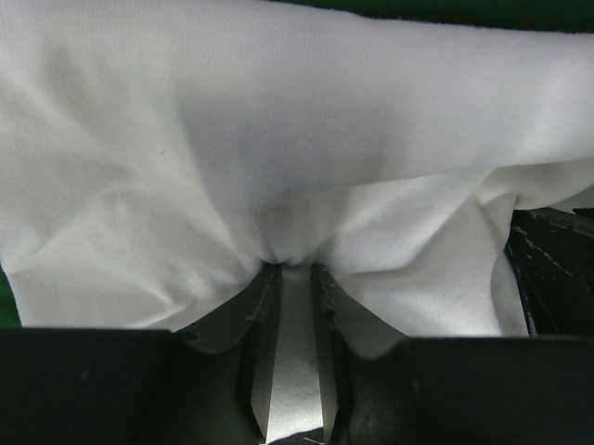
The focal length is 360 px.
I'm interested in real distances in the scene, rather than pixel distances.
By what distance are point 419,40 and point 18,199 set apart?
5.26 inches

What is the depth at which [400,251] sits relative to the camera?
0.139 metres

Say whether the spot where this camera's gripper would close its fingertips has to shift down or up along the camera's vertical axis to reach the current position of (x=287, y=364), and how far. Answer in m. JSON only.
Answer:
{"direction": "down", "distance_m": 0.039}

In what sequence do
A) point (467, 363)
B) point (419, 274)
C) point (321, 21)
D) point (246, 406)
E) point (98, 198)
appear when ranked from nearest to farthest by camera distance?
1. point (467, 363)
2. point (246, 406)
3. point (321, 21)
4. point (98, 198)
5. point (419, 274)

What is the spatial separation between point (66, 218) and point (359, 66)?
0.352 ft

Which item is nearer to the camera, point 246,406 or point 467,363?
point 467,363

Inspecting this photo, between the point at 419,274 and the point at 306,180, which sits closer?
the point at 306,180

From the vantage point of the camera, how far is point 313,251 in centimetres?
14.0

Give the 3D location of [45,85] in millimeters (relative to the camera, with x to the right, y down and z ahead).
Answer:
(-73, -40, 103)

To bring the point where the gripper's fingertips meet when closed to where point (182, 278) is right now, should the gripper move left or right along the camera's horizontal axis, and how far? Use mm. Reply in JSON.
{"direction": "left", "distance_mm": 41}

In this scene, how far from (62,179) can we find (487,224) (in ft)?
0.506

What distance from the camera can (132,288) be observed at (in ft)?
0.439

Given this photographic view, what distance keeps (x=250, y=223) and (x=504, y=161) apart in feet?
0.299

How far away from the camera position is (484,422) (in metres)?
0.030

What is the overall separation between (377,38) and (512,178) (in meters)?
0.074

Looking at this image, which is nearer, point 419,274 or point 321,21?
point 321,21

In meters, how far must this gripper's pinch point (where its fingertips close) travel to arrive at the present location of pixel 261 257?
0.018

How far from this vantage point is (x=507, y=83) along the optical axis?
0.111 meters

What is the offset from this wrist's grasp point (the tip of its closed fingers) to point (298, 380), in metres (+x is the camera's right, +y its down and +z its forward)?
(0.002, 0.047, 0.005)

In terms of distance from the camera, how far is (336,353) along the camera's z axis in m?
0.066

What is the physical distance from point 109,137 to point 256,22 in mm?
58

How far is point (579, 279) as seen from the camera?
0.383 feet

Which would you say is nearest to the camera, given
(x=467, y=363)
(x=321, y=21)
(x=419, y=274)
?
(x=467, y=363)

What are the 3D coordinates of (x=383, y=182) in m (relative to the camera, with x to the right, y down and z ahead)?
(0.031, -0.016, 0.129)

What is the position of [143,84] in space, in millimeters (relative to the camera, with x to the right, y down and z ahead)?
(-45, -41, 105)

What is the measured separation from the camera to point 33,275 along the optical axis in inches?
4.98

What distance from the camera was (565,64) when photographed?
0.108m
